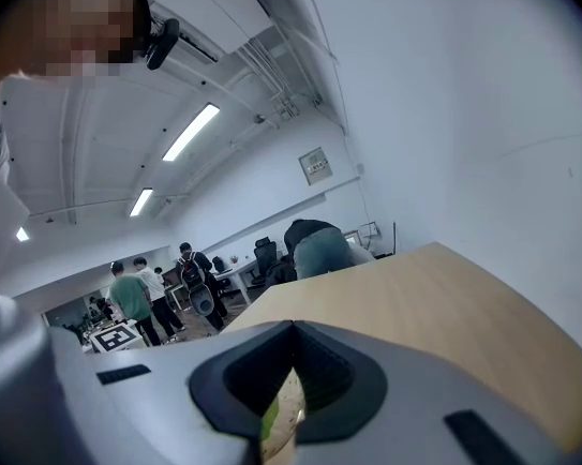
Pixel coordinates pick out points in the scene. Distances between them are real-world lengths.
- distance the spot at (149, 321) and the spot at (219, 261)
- 224.7 centimeters
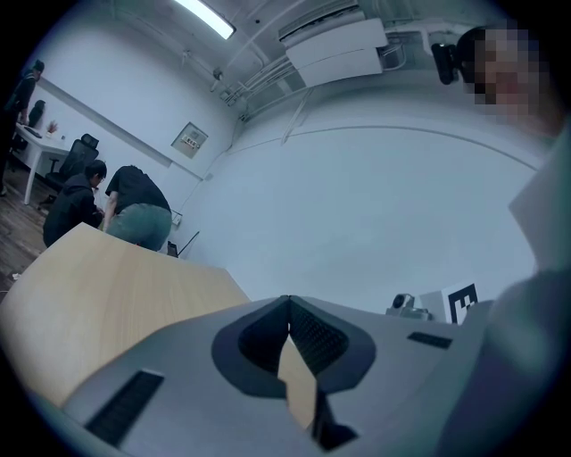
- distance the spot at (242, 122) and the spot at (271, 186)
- 232.4 centimeters
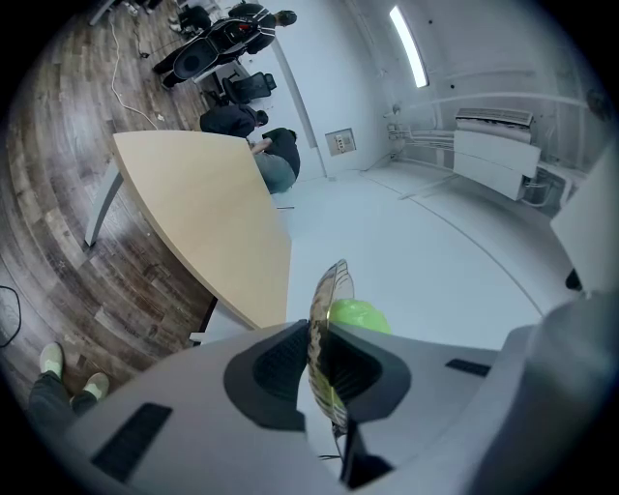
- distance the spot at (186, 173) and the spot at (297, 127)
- 283.6 centimeters
